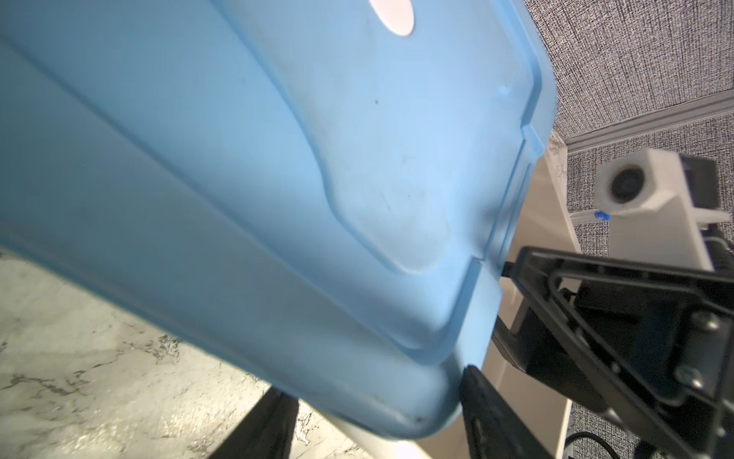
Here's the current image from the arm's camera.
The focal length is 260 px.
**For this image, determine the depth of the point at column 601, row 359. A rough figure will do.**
~10 cm.

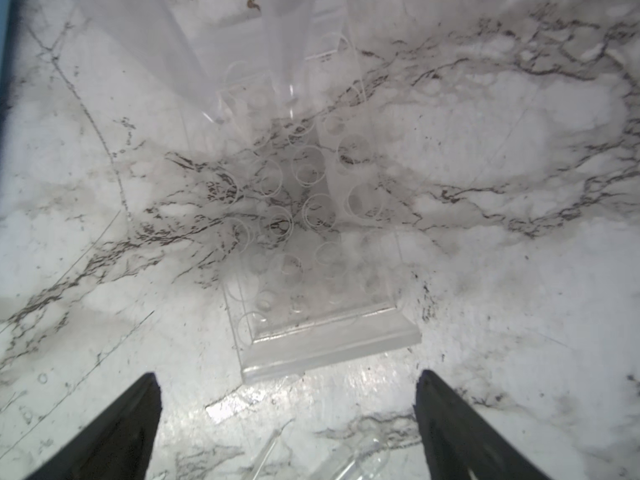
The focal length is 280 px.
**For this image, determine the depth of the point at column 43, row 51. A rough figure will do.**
~13 cm.

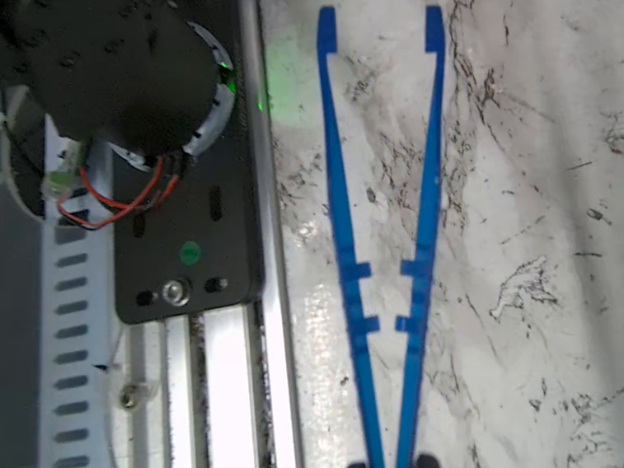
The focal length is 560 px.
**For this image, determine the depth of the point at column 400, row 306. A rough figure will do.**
~24 cm.

